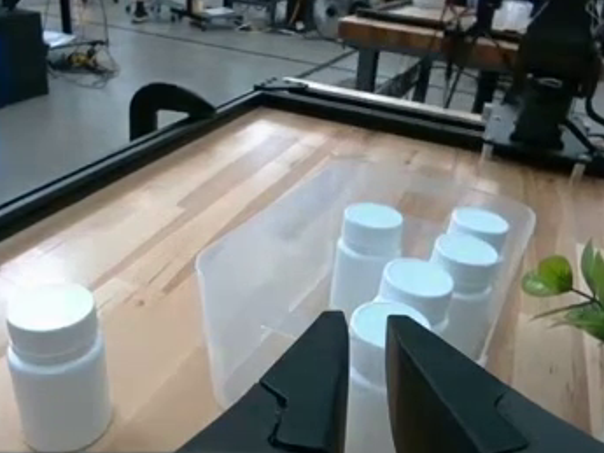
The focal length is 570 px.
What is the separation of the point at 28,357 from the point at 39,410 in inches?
1.10

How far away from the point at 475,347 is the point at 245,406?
283mm

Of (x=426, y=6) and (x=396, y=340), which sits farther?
(x=426, y=6)

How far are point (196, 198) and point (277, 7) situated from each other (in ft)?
15.718

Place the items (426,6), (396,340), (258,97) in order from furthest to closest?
1. (426,6)
2. (258,97)
3. (396,340)

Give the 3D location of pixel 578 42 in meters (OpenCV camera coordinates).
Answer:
(0.298, -0.198, 0.605)

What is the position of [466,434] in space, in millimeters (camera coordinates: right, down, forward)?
(19, 25, 65)

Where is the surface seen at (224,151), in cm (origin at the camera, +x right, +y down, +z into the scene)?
(-8.3, -8.2, 62.4)

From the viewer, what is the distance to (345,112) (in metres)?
0.766

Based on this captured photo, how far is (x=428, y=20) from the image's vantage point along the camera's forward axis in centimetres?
182.1

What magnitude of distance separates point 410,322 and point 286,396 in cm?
3.6

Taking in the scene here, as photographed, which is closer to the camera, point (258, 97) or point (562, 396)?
point (562, 396)

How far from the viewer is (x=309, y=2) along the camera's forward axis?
4773 mm

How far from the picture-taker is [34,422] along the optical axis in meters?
0.252

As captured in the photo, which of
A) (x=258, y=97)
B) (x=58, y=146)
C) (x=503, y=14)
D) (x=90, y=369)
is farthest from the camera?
(x=58, y=146)

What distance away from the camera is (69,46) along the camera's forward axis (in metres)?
3.980

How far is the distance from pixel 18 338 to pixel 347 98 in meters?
0.649

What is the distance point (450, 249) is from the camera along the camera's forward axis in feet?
1.022

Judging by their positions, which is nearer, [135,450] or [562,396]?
[135,450]

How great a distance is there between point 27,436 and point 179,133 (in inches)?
16.27

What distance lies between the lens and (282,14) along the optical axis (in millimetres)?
4927

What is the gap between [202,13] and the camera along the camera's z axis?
4.838 metres

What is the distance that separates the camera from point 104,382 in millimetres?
266
